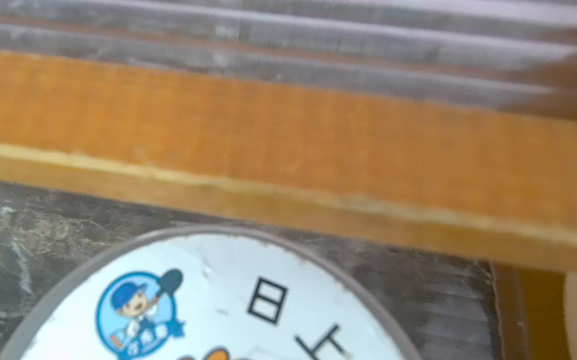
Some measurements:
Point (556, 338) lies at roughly 7 inches from the camera.
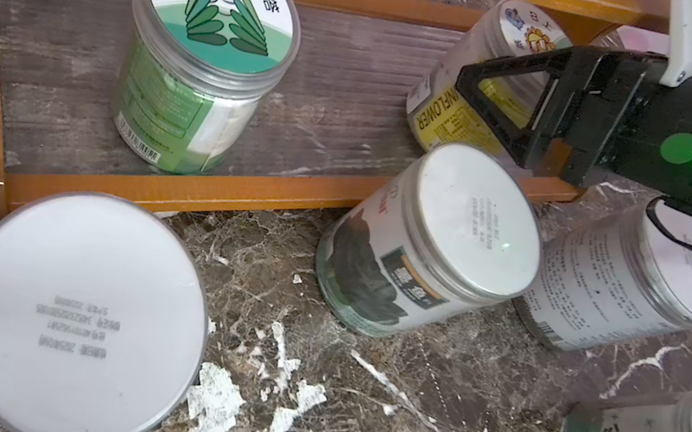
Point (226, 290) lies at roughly 11 inches from the camera.
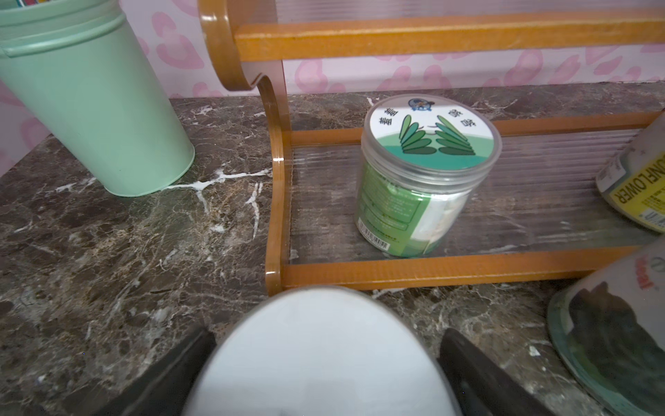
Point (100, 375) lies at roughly 6 inches from the camera.
